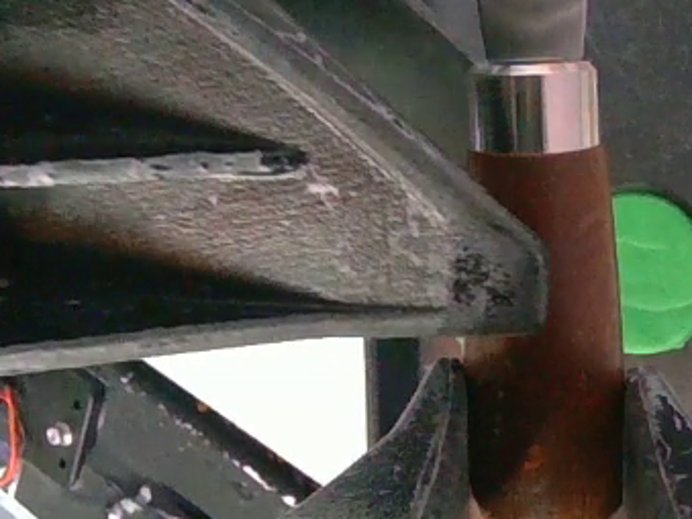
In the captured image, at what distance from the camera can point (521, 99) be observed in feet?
0.382

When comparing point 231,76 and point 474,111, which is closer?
point 231,76

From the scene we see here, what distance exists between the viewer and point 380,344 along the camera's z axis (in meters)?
0.395

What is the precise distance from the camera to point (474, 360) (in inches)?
5.04

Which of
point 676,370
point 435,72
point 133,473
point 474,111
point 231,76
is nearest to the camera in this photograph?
point 231,76

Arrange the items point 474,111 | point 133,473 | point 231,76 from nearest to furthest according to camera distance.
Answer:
1. point 231,76
2. point 474,111
3. point 133,473

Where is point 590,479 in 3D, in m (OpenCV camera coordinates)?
(0.036, 0.033, 0.126)

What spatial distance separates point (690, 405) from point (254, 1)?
0.286 meters

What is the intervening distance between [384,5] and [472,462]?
0.076 metres

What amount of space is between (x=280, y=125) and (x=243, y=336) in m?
0.027

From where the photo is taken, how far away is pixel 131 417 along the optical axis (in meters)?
0.528

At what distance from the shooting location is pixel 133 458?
53.1cm

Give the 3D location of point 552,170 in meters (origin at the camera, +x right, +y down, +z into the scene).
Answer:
(0.028, -0.012, 0.118)

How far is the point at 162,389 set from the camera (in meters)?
0.519

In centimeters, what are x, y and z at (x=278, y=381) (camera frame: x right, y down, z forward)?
(-3.1, 6.1, 46.3)

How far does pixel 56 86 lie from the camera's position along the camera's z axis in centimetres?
10.9

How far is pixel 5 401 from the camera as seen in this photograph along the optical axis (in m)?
0.577

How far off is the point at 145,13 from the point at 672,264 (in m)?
0.269

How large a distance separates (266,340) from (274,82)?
32mm

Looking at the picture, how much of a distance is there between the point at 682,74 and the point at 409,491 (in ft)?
0.905

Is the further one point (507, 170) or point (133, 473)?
point (133, 473)

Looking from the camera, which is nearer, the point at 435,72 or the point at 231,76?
the point at 231,76

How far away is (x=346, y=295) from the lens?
110 mm
